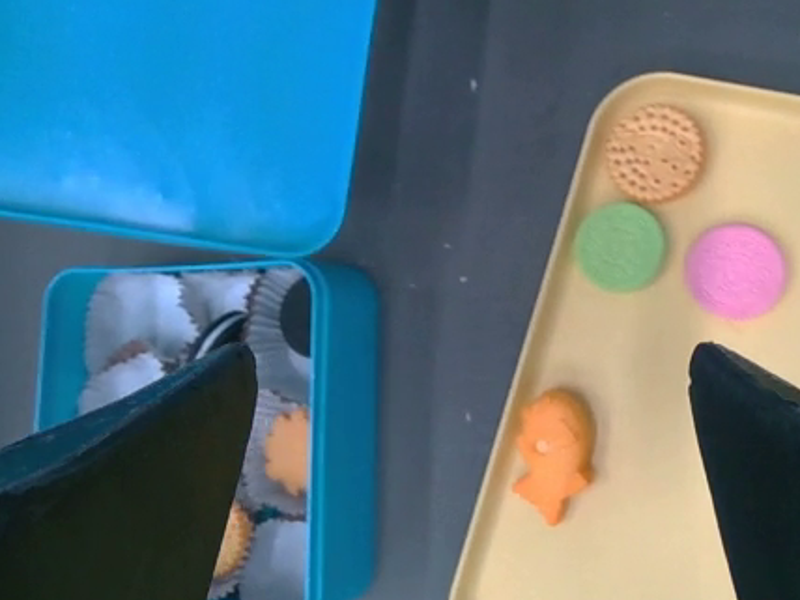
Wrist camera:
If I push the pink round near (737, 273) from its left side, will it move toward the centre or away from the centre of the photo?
away from the centre
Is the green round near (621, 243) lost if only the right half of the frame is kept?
no
